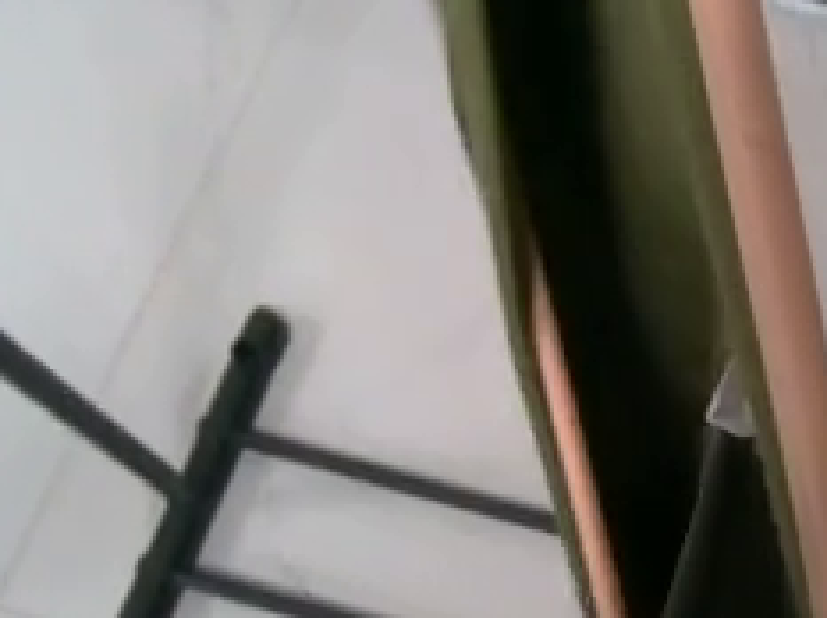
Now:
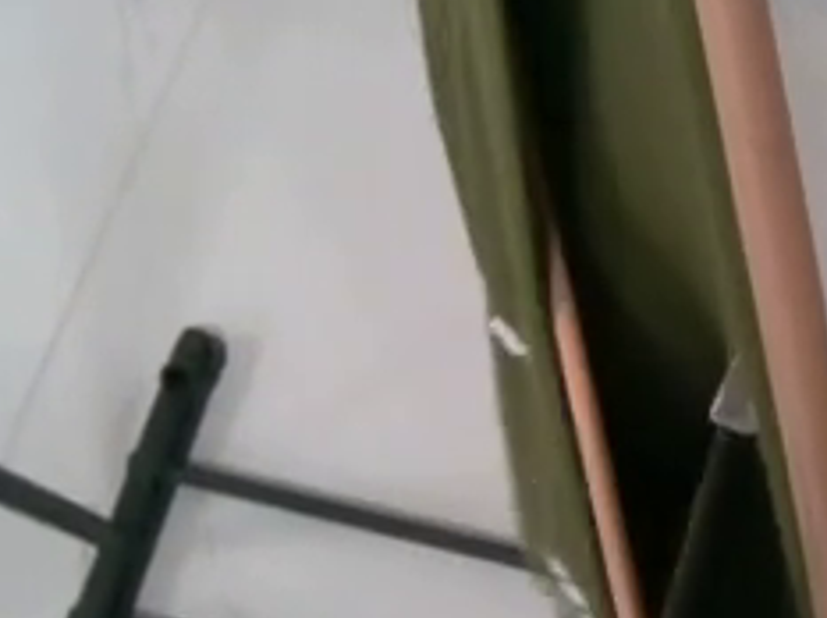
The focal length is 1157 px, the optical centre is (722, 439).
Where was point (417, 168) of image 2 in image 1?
[471, 172]
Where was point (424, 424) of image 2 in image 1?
[470, 402]
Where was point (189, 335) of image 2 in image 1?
[258, 314]
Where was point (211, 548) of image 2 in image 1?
[269, 508]
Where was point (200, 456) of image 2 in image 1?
[264, 424]
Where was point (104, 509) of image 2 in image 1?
[177, 465]
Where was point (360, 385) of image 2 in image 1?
[412, 365]
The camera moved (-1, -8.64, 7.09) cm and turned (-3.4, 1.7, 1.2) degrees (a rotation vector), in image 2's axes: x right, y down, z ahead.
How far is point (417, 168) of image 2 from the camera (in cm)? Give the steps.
Same point in image 1: (471, 172)
Lens distortion: small
Corrected for the turn = (471, 172) rotated by (3.4, -1.7, -1.2) degrees = (424, 102)
Disparity in y = 102 - 168 = -66 px
Pixels from centre = 102 - 439 = -337 px
Depth = (focal length * move down - pixels from centre * move ahead) / disparity = (1157 * (-8.64) - (-337) * 7.09) / (-66) = (-9996.48 - (-2389.33)) / (-66) = -7607.15 / (-66) = 115.3 cm
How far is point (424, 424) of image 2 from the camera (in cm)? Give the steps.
Same point in image 1: (470, 402)
Lens distortion: small
Corrected for the turn = (470, 402) rotated by (3.4, -1.7, -1.2) degrees = (431, 338)
Disparity in y = 338 - 424 = -86 px
Pixels from centre = 338 - 439 = -101 px
Depth = (focal length * move down - pixels from centre * move ahead) / disparity = (1157 * (-8.64) - (-101) * 7.09) / (-86) = (-9996.48 - (-716.09)) / (-86) = -9280.39 / (-86) = 107.9 cm
